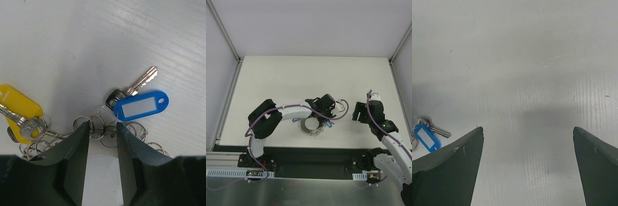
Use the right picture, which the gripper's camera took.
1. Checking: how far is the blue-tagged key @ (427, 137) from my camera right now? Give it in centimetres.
The depth is 27.6 centimetres.
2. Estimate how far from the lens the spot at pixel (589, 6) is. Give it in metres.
0.228 metres.
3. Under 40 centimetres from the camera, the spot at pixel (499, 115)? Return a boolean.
True
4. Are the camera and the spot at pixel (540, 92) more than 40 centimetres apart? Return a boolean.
False
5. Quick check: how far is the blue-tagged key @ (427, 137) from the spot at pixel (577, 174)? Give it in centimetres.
21.0 centimetres or so.
